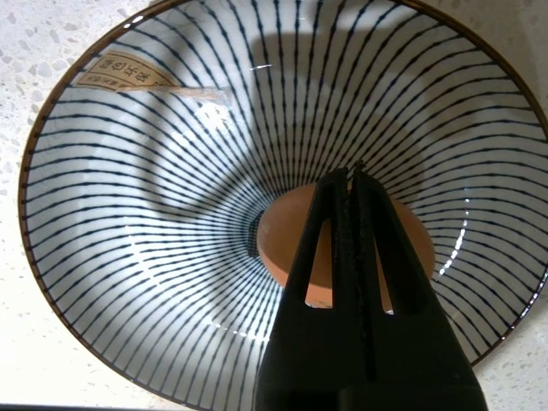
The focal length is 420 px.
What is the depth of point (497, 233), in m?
0.16
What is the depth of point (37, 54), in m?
0.14
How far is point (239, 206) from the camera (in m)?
0.16
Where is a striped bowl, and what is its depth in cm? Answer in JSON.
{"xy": [151, 167], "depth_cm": 15.5}
